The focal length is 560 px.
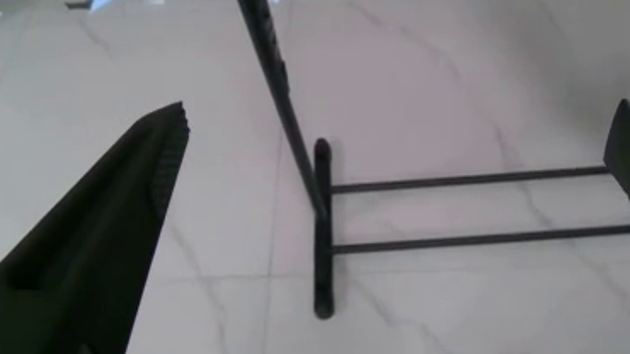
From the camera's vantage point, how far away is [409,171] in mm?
1234

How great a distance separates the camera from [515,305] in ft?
3.496

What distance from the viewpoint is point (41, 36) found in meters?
1.588

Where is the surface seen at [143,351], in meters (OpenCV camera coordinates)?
(-0.326, 0.335, 1.117)

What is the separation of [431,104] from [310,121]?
29.4 centimetres

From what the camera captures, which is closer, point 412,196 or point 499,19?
point 412,196

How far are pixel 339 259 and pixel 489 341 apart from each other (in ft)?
1.084

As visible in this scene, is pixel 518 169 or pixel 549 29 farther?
pixel 549 29

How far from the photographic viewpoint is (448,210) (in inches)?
46.32

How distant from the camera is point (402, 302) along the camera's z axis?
109.9cm

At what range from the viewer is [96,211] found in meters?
0.155

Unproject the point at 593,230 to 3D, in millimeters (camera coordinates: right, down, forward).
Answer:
(576, 111, 1108)

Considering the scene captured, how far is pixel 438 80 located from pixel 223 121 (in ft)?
1.768

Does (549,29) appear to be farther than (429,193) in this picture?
Yes

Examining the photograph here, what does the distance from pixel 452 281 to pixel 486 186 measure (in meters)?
0.232

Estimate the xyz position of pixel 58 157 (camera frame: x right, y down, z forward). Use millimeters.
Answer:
(-615, -50, 1379)

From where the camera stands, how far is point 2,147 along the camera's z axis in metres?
1.415

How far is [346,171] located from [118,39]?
2.545ft

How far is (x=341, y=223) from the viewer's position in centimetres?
119.8

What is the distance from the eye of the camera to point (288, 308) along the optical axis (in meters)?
1.123

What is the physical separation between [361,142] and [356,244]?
0.253 m
